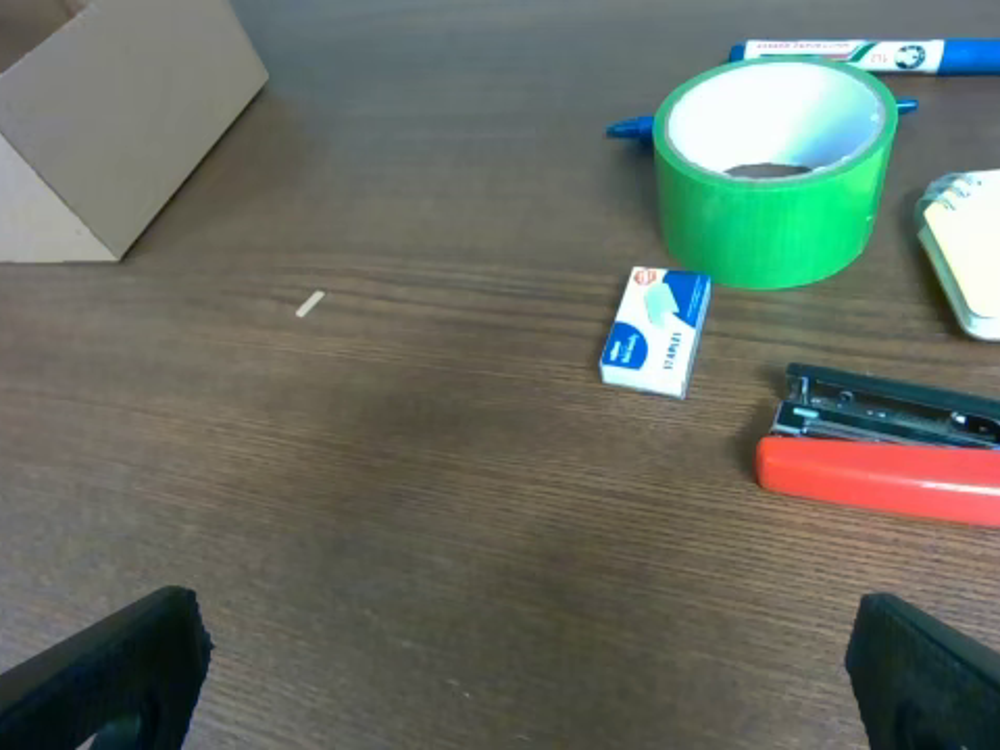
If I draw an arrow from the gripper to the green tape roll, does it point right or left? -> right
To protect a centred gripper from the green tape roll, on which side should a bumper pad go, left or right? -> right
